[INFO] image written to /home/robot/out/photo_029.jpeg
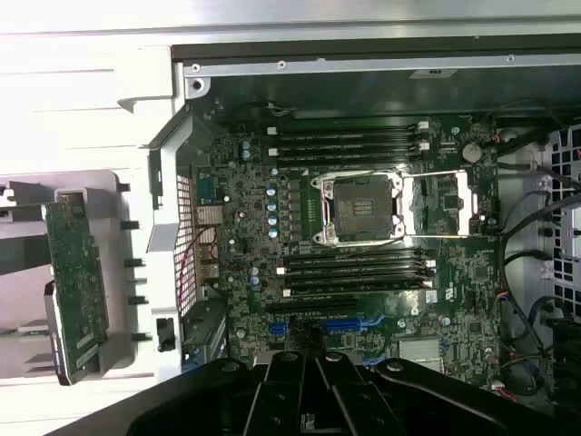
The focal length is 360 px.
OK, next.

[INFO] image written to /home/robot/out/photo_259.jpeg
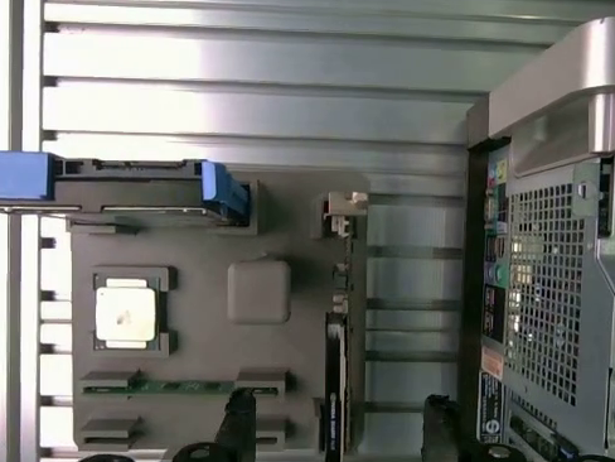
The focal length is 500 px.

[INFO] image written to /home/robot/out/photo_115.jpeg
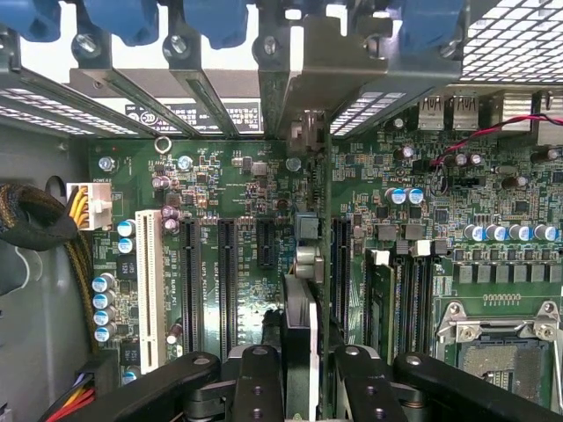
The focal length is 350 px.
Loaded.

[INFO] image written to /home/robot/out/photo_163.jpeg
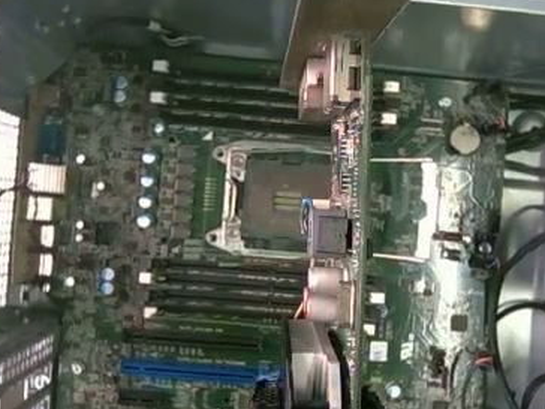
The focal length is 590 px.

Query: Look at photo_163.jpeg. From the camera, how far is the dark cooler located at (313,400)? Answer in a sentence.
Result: Looking through the camera, the dark cooler located at (313,400) is about 119 mm away.
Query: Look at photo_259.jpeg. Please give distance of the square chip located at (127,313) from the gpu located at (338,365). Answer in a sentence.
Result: The estimated distance from the gpu located at (338,365) to the square chip located at (127,313) is 161 mm.
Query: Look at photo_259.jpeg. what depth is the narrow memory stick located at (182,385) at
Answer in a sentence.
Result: The z-distance from the camera to the narrow memory stick located at (182,385) is 358 mm.
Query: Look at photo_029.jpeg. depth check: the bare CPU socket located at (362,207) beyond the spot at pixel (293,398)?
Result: Yes.
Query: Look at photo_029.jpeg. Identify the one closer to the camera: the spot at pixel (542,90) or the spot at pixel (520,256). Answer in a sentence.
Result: Checking the spot at pixel (542,90) against the spot at pixel (520,256), the one with less depth is the spot at pixel (542,90).
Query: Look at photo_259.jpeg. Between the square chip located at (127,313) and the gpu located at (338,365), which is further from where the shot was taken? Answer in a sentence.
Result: Of the gpu located at (338,365) and the square chip located at (127,313), the one with the larger depth is the square chip.
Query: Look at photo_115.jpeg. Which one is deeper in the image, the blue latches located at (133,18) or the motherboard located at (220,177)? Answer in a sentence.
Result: For the motherboard located at (220,177) versus the blue latches located at (133,18), the deeper object is the motherboard.
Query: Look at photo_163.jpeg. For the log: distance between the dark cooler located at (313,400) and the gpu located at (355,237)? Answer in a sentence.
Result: The dark cooler located at (313,400) and the gpu located at (355,237) sit about 36 mm from each other.
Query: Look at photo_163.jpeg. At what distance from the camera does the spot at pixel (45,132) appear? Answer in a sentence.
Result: The photo places the spot at pixel (45,132) at a depth of 379 mm.
